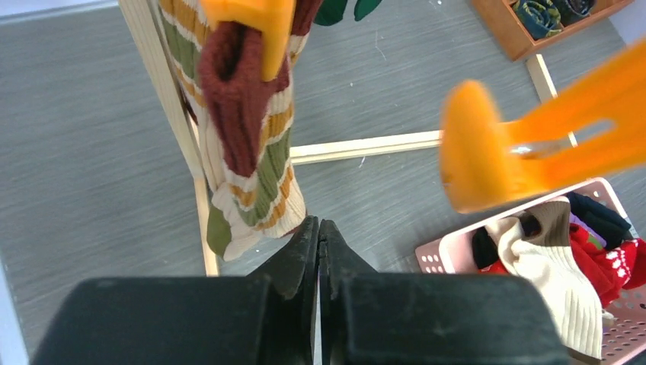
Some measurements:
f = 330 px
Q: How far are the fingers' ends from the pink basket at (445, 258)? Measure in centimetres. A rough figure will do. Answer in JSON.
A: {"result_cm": 27}
